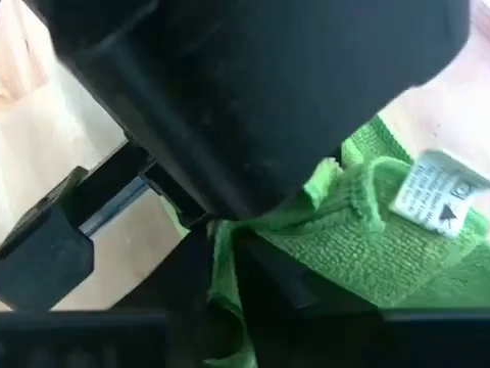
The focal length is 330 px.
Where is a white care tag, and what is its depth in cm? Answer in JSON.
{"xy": [439, 188], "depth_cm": 9.3}
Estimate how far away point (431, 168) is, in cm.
9.3
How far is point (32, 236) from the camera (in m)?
0.096
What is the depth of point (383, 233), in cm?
9.9
